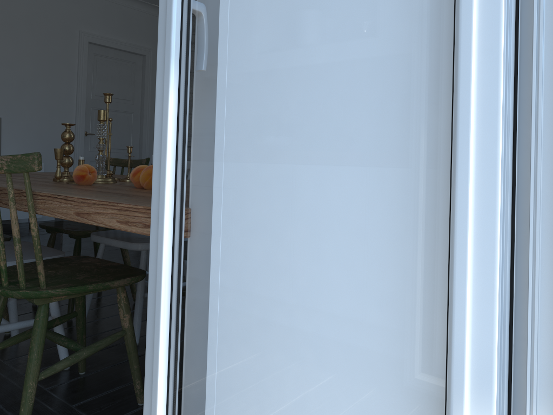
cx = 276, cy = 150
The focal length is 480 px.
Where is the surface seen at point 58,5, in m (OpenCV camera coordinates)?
(-2.77, -1.84, 6.03)

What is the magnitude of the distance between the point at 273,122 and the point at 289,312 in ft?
20.9

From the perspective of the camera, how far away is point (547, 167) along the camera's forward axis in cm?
47

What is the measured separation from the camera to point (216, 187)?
1581 centimetres

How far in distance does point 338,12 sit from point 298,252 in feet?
27.2

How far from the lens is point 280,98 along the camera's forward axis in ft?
54.2

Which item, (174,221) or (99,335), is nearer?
(174,221)

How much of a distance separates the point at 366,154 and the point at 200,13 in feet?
24.2

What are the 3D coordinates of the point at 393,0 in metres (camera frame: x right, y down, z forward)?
(3.99, -5.10, 16.14)

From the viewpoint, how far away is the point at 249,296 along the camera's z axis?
15.4 metres

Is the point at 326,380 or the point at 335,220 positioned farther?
the point at 335,220

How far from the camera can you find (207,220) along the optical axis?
15509mm

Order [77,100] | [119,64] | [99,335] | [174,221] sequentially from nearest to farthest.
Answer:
1. [174,221]
2. [99,335]
3. [77,100]
4. [119,64]

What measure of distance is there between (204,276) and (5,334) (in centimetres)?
1331

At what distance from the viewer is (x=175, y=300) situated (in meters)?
7.39

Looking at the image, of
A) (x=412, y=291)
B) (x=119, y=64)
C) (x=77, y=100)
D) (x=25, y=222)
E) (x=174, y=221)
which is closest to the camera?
(x=174, y=221)

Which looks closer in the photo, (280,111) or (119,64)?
(119,64)

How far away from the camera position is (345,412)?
14.6 metres

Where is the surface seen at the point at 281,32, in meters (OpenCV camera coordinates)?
(0.17, -4.04, 16.21)

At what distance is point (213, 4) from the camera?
15258 millimetres

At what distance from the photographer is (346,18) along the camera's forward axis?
1635cm

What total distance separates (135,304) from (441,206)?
15611 millimetres

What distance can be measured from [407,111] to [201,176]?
750 cm
